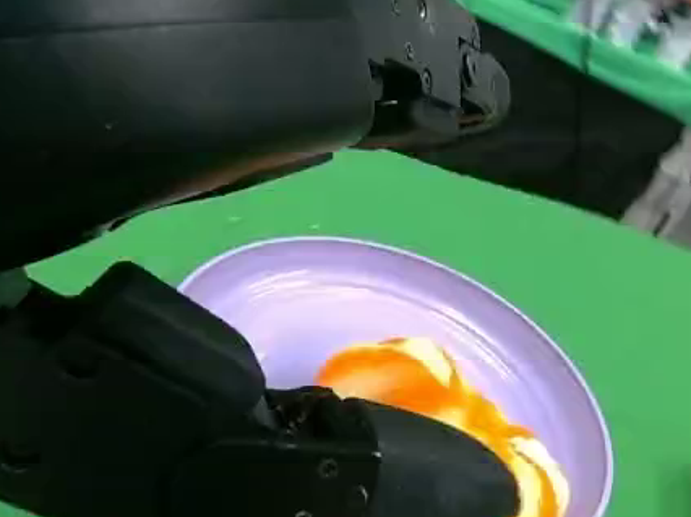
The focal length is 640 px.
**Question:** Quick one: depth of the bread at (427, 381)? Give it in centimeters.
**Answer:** 24.5 cm

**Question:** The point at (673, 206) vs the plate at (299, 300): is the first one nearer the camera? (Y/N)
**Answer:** N

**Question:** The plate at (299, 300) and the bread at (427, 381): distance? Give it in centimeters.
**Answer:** 10.0 cm

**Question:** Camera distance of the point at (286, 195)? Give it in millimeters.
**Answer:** 436 mm

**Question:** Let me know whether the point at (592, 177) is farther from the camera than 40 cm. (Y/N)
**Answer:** Y

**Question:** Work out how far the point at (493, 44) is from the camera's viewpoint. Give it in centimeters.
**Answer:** 92.7 cm

